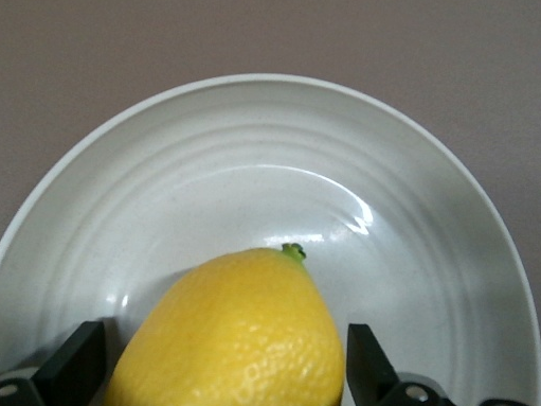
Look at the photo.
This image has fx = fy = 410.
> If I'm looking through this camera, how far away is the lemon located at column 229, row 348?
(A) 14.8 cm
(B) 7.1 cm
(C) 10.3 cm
(C)
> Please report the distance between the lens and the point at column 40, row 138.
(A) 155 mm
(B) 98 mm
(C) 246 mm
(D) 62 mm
(A)
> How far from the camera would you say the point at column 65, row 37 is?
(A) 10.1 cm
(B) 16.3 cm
(B)
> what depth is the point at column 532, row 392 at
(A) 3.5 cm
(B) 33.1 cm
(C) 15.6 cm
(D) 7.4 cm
(C)
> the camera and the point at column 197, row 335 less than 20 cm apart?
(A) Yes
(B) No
(A)
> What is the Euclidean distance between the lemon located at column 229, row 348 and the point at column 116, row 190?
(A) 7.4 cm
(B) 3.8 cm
(A)
